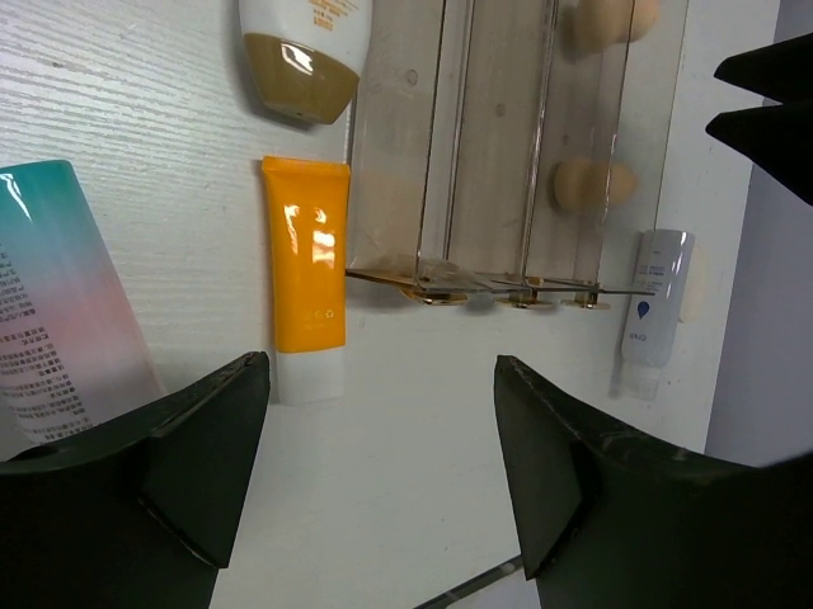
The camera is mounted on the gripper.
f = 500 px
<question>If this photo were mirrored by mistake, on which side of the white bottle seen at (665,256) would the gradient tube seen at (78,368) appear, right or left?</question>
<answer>Right.</answer>
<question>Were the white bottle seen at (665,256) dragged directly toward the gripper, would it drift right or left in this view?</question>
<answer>Left.</answer>
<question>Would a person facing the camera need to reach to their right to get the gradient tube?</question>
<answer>Yes.</answer>
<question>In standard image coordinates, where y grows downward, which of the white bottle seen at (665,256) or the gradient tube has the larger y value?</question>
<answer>The gradient tube.</answer>
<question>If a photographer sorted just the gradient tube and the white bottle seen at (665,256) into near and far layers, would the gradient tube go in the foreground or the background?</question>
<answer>The foreground.</answer>
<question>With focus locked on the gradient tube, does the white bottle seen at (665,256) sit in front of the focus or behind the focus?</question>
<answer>Behind the focus.</answer>
